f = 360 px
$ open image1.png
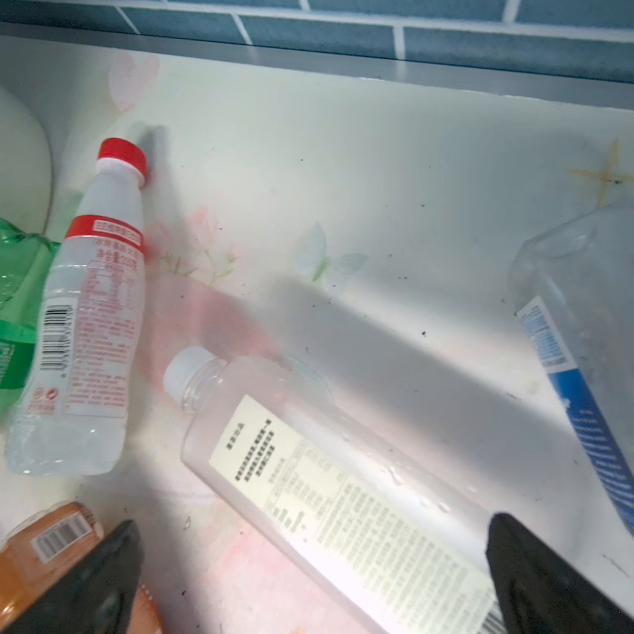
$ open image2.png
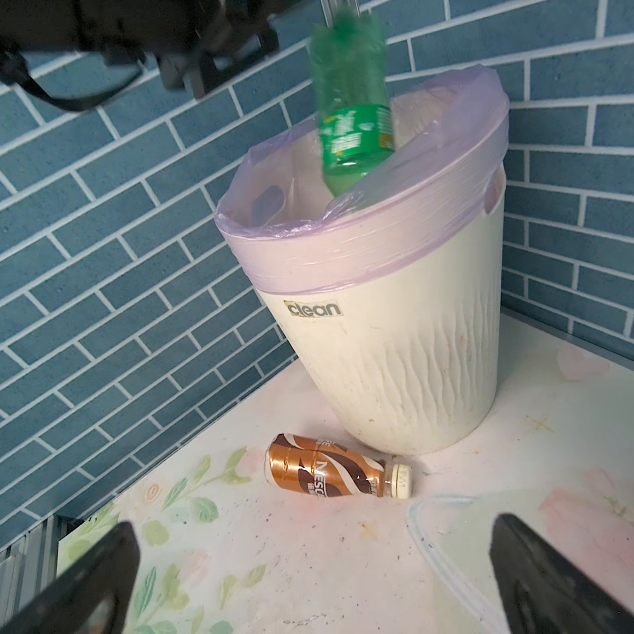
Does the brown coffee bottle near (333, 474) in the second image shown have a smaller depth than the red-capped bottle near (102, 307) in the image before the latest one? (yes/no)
No
